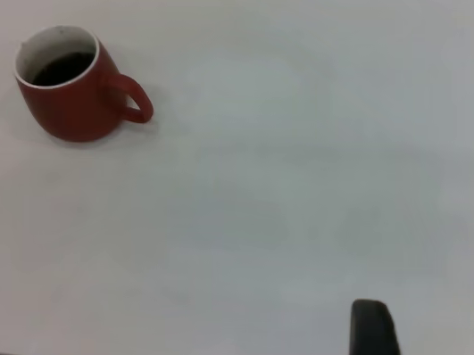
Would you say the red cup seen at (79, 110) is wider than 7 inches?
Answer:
no
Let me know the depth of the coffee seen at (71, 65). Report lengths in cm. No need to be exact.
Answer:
~55 centimetres
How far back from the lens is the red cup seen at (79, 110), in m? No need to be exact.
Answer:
~0.53 metres
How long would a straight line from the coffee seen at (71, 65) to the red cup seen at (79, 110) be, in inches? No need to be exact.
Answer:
~2 inches
